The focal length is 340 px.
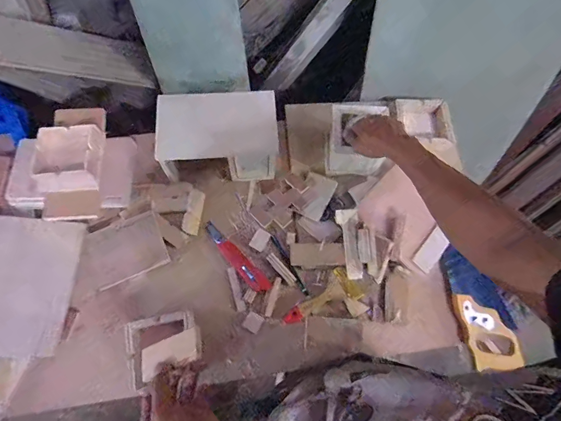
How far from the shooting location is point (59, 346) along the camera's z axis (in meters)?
0.603

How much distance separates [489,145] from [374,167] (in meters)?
0.302

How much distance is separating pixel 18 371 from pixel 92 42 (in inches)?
27.60

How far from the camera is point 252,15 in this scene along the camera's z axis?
3.281 feet

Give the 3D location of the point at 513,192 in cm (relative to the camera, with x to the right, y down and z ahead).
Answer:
(58.2, -4.5, 85.6)

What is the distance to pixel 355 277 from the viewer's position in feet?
2.157

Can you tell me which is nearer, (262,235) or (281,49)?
(262,235)

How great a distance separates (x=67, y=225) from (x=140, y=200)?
0.138 m

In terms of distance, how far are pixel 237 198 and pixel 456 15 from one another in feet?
1.710

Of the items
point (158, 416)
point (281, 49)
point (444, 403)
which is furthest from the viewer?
point (281, 49)

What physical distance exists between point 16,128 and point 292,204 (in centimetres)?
58.9

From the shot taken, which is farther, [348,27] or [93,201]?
[348,27]

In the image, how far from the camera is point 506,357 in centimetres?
61.9

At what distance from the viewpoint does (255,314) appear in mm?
648

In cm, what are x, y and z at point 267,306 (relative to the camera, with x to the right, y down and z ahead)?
(-2.5, 18.1, 65.1)

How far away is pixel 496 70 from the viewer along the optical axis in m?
0.625

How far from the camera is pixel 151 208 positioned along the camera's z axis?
2.332 feet

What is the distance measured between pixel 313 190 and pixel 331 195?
3.8cm

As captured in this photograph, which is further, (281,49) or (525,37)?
(281,49)

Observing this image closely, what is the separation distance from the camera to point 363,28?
77.1 centimetres

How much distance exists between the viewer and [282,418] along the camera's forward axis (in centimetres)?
38.1

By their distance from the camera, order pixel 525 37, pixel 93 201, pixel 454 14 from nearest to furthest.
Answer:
1. pixel 525 37
2. pixel 454 14
3. pixel 93 201

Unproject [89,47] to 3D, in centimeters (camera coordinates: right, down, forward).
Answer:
(-44.4, -37.8, 79.8)
